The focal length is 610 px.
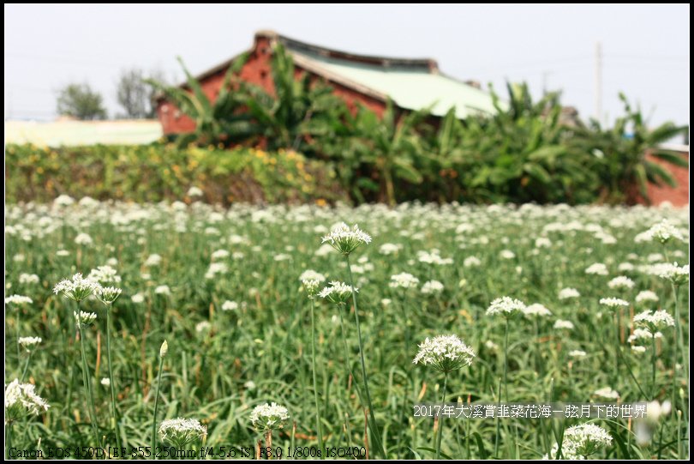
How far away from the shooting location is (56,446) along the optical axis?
258 cm

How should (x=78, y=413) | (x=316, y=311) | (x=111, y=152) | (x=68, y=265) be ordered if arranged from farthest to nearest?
(x=111, y=152) → (x=68, y=265) → (x=316, y=311) → (x=78, y=413)

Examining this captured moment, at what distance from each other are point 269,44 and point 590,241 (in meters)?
17.4

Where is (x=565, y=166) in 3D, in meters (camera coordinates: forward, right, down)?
(20.34, 7.26, -2.16)

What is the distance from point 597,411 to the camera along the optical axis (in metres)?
2.69

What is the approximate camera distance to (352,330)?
3.84m

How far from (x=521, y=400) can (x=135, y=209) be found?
8487mm

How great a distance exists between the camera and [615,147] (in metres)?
23.0

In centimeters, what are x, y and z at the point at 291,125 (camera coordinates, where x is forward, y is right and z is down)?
(2006, -181, -348)

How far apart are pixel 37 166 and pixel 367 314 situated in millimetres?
11545

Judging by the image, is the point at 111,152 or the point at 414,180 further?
the point at 414,180

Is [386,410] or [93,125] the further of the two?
[93,125]

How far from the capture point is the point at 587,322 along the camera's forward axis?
4.14 metres

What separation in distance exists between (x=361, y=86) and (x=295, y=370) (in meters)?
18.9

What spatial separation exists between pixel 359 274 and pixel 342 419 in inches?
82.9

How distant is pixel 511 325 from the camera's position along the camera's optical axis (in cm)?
386

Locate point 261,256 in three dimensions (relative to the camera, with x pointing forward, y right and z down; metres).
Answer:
(5.82, -0.81, 0.24)

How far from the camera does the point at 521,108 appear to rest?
73.5 feet

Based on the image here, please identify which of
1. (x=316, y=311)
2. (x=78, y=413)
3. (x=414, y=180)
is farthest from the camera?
(x=414, y=180)

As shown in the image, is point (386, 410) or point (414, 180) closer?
point (386, 410)

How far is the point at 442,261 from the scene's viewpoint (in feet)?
12.7

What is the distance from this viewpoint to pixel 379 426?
9.22ft

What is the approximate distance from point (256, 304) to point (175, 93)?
1754 centimetres
